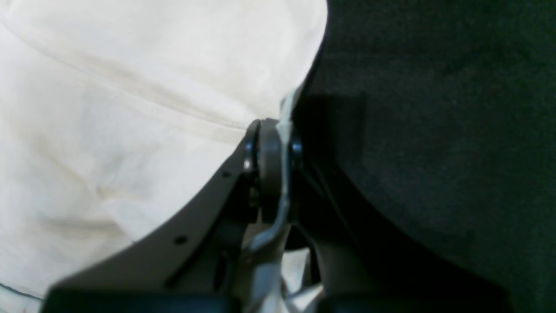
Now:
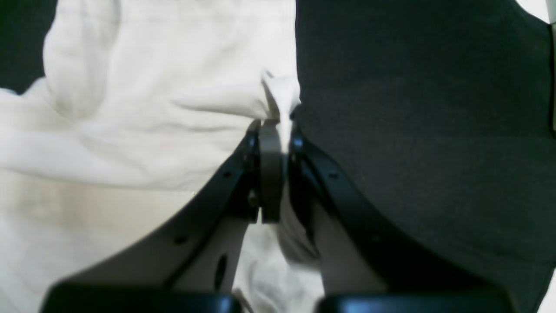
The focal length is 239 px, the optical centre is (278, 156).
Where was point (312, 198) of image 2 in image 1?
on the gripper
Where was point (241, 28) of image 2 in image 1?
out of view
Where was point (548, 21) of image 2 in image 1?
out of view
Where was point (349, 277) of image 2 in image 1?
on the gripper
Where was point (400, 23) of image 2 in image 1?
out of view
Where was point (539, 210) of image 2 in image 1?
out of view
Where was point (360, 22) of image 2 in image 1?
out of view
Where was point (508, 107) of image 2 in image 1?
out of view
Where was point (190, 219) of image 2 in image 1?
on the gripper
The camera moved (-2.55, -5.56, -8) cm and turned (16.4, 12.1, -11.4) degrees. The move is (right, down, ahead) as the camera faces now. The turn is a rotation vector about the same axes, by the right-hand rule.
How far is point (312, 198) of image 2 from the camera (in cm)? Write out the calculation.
Match in image 1: it moves with the camera, so can't triangulate
Estimated depth: about 8.4 cm
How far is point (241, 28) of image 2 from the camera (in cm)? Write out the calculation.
Match in image 1: out of view, so can't triangulate
Estimated depth: about 16.5 cm
